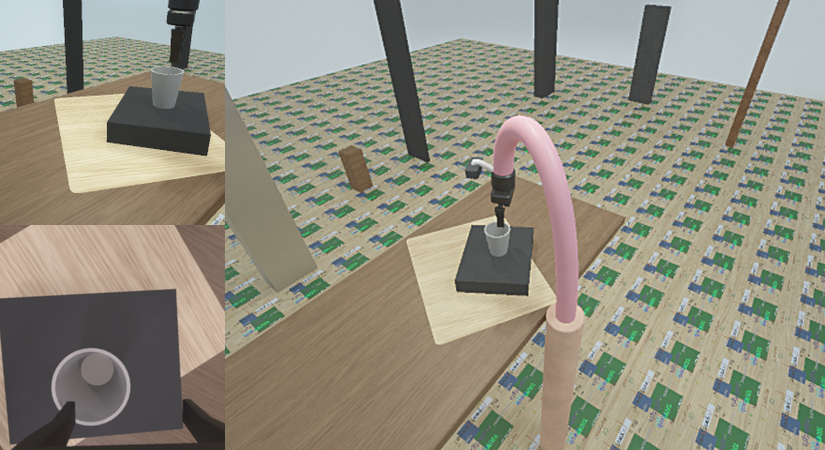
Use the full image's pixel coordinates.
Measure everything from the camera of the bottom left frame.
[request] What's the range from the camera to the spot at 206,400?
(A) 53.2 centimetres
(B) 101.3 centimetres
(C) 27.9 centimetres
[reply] C
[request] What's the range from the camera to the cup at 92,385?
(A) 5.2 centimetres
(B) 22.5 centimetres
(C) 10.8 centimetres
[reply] B
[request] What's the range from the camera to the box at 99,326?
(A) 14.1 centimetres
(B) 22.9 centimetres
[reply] B
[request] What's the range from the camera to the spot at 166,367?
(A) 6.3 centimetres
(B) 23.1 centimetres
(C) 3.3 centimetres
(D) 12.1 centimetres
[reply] B
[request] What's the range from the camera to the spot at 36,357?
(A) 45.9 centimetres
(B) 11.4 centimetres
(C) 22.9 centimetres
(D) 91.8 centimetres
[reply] C
